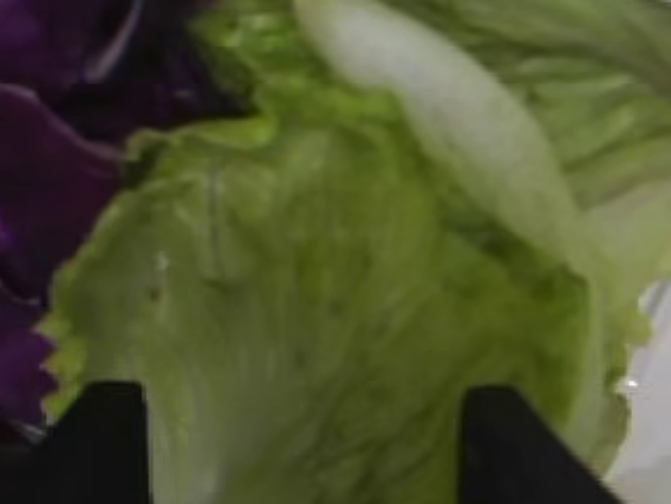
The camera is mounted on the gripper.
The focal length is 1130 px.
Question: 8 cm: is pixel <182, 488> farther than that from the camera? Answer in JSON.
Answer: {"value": true}

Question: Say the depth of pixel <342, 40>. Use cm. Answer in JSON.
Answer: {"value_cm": 13.3}

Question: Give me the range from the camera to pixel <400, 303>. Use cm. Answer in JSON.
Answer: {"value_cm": 13.9}

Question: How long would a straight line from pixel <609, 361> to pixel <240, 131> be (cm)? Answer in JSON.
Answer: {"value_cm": 5.9}

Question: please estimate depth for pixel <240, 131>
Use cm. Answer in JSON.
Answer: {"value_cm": 13.1}

